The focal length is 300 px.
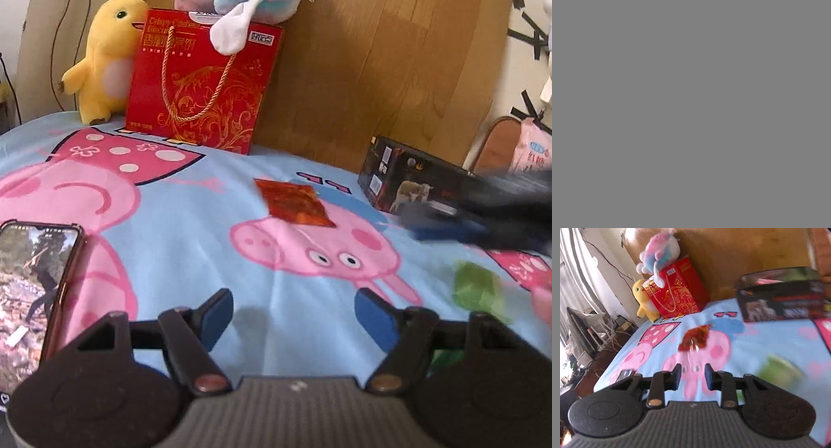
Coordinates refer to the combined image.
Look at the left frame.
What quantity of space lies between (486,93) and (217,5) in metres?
0.49

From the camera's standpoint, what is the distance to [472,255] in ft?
1.01

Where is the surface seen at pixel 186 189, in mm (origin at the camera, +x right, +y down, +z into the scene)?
(-85, -33, 273)

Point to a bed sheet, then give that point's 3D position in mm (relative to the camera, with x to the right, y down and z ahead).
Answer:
(195,230), at (-61, 5, 218)

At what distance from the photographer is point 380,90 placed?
456 mm

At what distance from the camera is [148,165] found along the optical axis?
29.7 centimetres

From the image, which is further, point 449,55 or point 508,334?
point 449,55

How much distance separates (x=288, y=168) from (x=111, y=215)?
0.26 m

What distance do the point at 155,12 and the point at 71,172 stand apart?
25.9 cm

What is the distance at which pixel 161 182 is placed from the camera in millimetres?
273

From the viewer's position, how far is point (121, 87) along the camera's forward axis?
0.38 meters

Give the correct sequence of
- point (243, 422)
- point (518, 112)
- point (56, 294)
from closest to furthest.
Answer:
point (243, 422) → point (56, 294) → point (518, 112)

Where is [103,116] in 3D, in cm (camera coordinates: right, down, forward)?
(-27.5, -16.9, 38.8)

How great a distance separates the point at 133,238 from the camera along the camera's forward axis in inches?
7.46

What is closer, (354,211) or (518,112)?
(354,211)

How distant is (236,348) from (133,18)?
448mm

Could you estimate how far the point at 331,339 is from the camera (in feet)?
0.52

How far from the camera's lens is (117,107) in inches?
15.69
